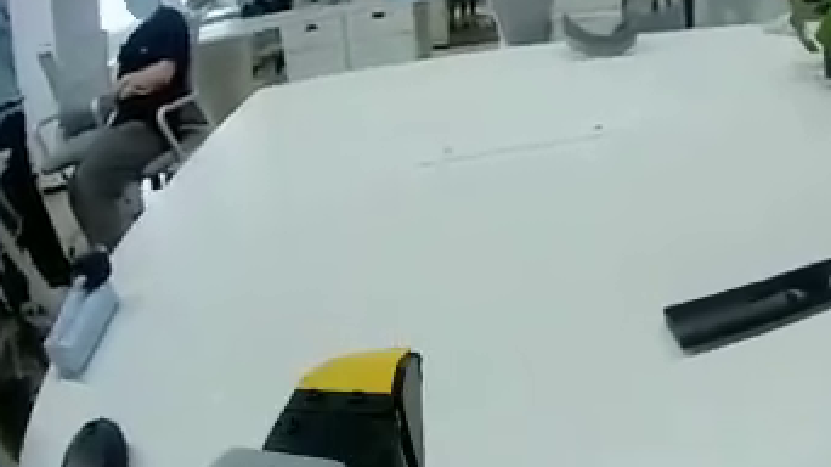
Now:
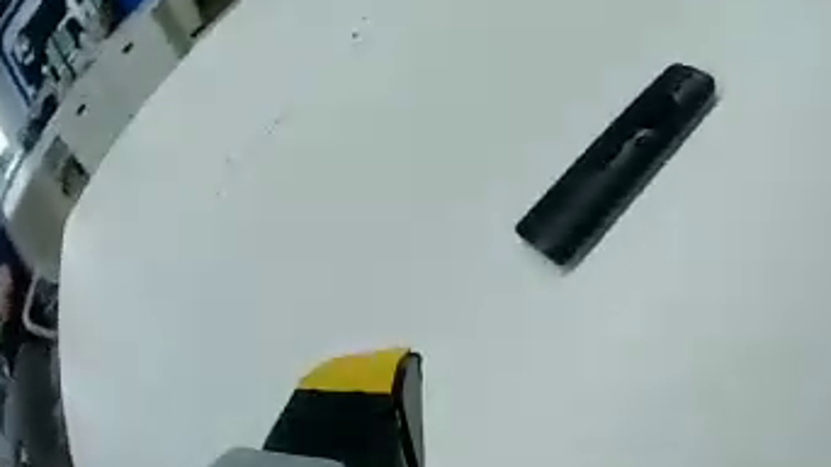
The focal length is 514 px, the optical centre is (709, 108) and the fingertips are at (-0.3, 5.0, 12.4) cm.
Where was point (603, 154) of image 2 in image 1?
[757, 292]
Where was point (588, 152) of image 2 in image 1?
[745, 287]
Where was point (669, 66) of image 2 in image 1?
out of view
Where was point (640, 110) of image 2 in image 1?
[799, 276]
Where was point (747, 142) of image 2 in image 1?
out of view
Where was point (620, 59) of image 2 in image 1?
[801, 237]
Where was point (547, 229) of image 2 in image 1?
[689, 321]
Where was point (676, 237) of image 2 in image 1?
[783, 371]
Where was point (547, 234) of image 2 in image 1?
[688, 324]
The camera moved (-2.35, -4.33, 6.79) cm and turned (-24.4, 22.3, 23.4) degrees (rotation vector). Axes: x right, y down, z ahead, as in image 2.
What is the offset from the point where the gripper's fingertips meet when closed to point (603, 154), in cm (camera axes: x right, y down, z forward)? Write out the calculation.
Same point in image 1: (757, 292)
Lens distortion: too large to triangulate
Depth ≈ 29.1 cm
Right of the camera = (x - centre x) * depth / focal length = (603 - 709) * 29.1 / 514 = -6.0 cm
Down from the camera = (y - centre y) * depth / focal length = (154 - 108) * 29.1 / 514 = 2.6 cm
Offset = (right, down, depth) - fingertips = (-6.0, 2.6, 29.1) - (-0.3, 5.0, 12.4) = (-5.7, -2.4, 16.7) cm
Between the fingers? no
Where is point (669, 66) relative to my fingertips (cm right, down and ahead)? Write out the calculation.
Same point in image 1: out of view, so can't triangulate
Depth ≈ 34.0 cm
Right of the camera = (x - centre x) * depth / focal length = (669 - 709) * 34.0 / 514 = -2.6 cm
Down from the camera = (y - centre y) * depth / focal length = (66 - 108) * 34.0 / 514 = -2.8 cm
Offset = (right, down, depth) - fingertips = (-2.6, -2.8, 34.0) - (-0.3, 5.0, 12.4) = (-2.3, -7.8, 21.6) cm
Between the fingers? no
